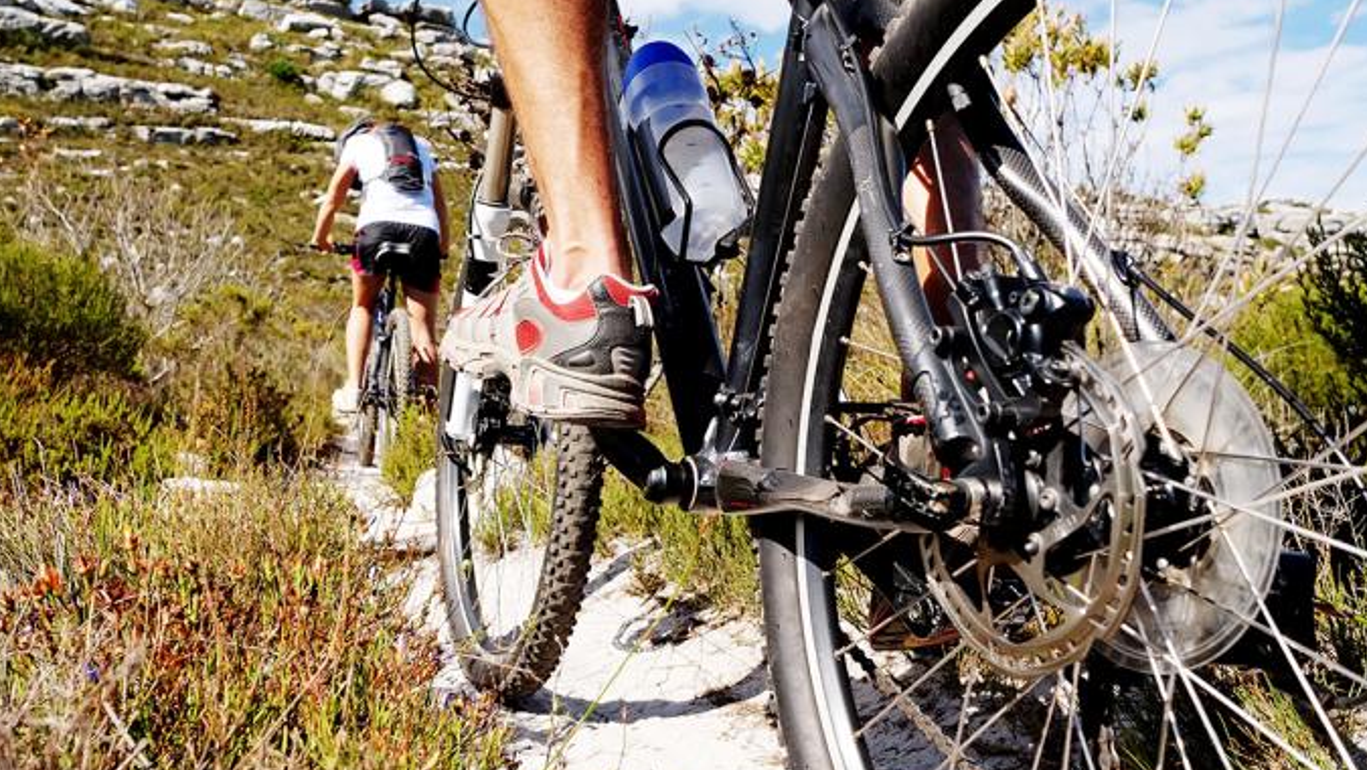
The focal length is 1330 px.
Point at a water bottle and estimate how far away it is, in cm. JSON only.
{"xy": [685, 150], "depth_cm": 117.7}
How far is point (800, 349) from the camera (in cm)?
107.3
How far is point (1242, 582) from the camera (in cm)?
80.7
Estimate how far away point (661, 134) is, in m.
1.189
